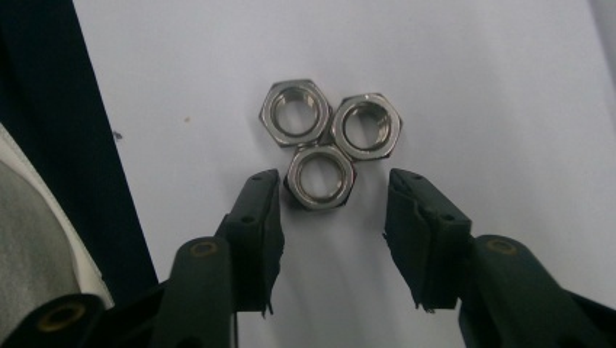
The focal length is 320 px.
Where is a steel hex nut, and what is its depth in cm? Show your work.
Pixel: (326, 202)
Edge pixels: (286, 177), (355, 177)
Apparent size = 355 - 286 = 69 px
True size ≈ 2.3 cm
Distance from the camera = focal length * true size / apparent size = 320 * 2.3 / 69 = 10.7 cm
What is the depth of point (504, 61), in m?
0.109
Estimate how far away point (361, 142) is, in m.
0.110
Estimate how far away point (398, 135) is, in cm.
10.9
